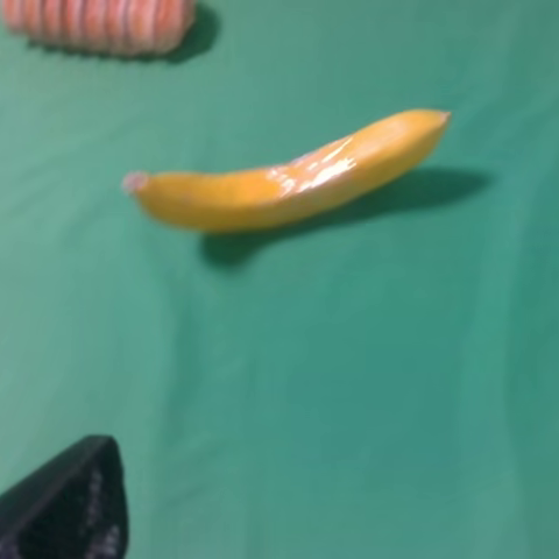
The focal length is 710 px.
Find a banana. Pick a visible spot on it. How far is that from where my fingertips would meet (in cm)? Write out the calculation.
Where the fingertips would meet: pixel (381, 457), depth: about 12.0 cm
Banana: pixel (278, 195), depth: about 42.2 cm
Ahead = object depth - fingertip depth = 42.2 - 12.0 = 30.2 cm
Right of the fingertips: about -5.5 cm
Down from the fingertips: about -8.1 cm
Total distance = sqrt(ahead^2 + right^2 + down^2) = sqrt(30.2^2 + (-5.5)^2 + (-8.1)^2) = 31.7 cm
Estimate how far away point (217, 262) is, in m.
0.436
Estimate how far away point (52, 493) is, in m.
0.103
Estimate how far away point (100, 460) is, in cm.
11.8
